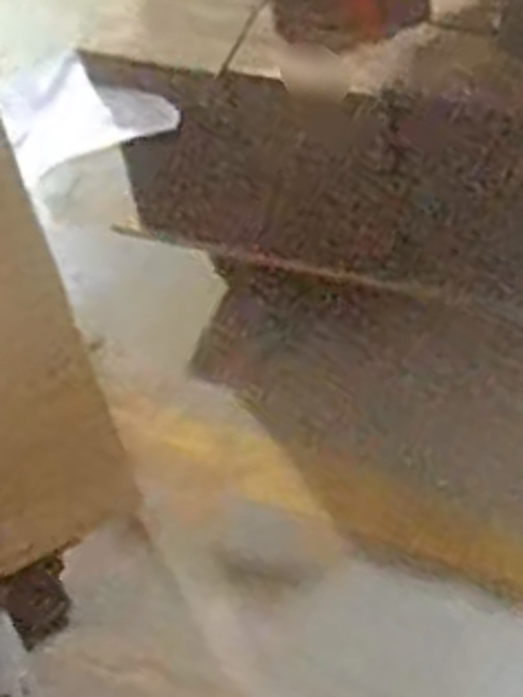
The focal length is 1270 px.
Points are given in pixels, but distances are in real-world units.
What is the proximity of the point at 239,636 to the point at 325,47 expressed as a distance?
77.5 cm

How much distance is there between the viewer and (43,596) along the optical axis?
1678 mm

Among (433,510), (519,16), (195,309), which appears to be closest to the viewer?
(519,16)

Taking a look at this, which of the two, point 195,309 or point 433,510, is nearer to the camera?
point 433,510

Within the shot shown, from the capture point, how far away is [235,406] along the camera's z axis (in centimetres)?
190.8

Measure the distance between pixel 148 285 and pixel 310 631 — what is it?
1.974 feet

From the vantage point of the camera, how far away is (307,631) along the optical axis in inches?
65.64

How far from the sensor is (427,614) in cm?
164.2

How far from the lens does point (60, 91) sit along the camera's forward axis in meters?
1.73

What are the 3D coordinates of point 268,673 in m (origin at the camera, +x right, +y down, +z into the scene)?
(0.008, 0.427, 1.651)

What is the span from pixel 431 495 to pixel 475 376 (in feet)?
0.58

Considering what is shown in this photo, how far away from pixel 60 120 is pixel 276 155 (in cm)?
28.9

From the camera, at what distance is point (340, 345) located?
1811mm

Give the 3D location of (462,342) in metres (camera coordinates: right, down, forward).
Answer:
(0.269, -0.007, 1.696)

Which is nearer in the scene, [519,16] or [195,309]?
[519,16]

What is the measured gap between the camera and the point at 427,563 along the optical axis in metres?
1.72

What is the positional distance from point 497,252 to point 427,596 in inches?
18.13

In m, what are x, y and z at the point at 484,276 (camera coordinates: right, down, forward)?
(0.292, -0.094, 1.659)

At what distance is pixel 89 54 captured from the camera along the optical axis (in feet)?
5.54

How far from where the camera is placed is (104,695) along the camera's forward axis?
1.65m

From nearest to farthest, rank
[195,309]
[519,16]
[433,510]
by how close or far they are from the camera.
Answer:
[519,16], [433,510], [195,309]

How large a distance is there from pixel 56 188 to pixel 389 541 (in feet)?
2.34
